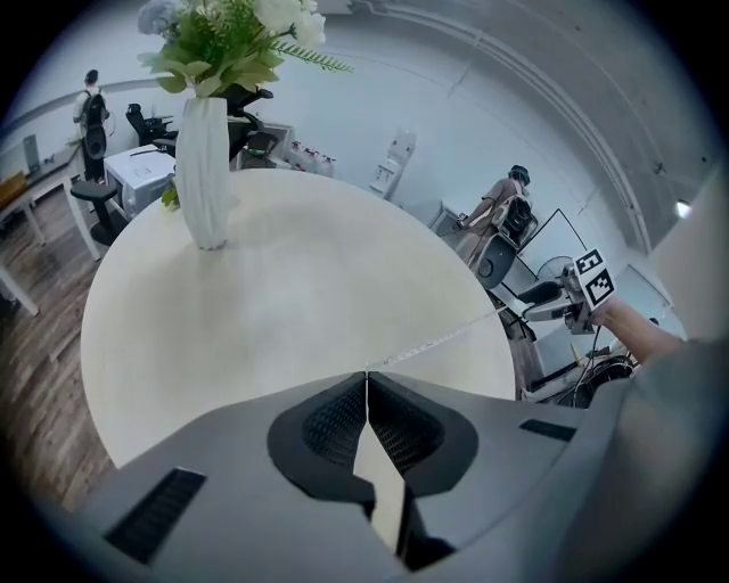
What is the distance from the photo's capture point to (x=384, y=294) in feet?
1.063

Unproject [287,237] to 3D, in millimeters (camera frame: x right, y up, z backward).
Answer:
(-152, 106, -316)

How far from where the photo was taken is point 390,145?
189.6 centimetres

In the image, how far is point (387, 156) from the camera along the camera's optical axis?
2001 millimetres

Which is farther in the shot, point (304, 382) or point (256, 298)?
point (256, 298)

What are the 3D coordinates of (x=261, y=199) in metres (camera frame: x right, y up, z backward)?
(-0.257, 0.229, -0.365)

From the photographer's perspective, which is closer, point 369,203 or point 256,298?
point 256,298

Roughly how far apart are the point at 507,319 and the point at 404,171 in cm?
287.6

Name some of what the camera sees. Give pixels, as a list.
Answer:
- tape (440,341)

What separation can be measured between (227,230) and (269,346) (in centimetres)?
24.1

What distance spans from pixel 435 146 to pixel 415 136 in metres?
0.322

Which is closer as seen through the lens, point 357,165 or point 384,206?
point 384,206

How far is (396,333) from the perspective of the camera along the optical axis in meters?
0.277

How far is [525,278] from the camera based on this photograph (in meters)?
2.275

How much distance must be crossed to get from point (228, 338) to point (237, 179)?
496 mm

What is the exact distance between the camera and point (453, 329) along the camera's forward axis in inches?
13.50

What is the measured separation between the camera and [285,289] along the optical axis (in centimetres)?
24.2

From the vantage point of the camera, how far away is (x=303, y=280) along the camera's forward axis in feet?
0.875
